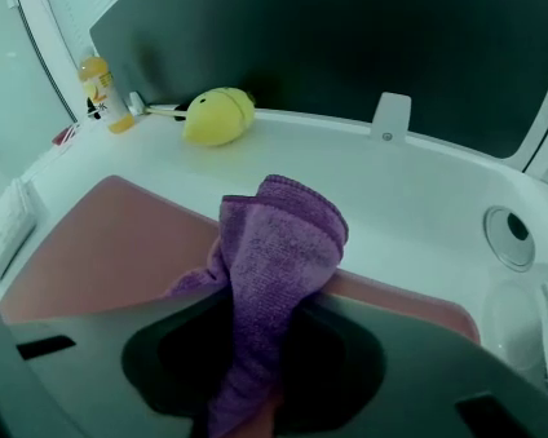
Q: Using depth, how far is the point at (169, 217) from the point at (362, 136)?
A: approximately 23.3cm
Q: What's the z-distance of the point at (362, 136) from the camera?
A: approximately 21.3cm
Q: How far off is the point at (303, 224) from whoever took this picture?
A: approximately 9.4cm
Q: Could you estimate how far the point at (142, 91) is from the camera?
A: approximately 32.9cm
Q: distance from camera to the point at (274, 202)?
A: approximately 9.9cm
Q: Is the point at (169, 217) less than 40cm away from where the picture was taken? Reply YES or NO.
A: YES
